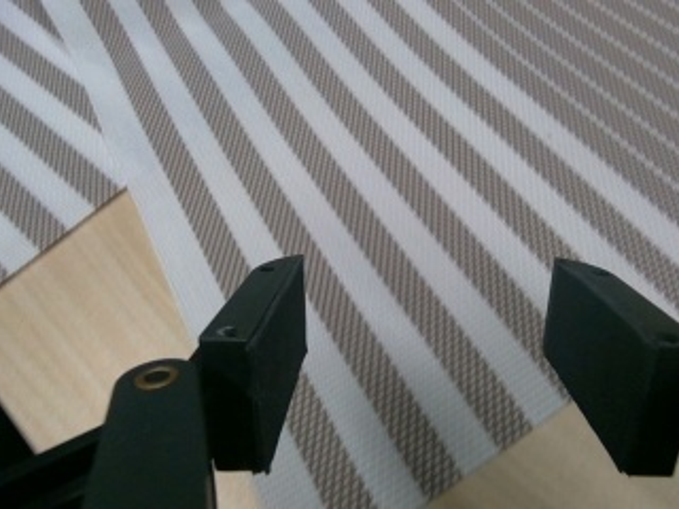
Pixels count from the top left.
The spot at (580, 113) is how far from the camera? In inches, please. About 6.6in
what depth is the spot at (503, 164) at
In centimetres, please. About 16.2cm
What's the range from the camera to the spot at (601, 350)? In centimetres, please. About 7.4cm
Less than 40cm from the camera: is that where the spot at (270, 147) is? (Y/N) Y
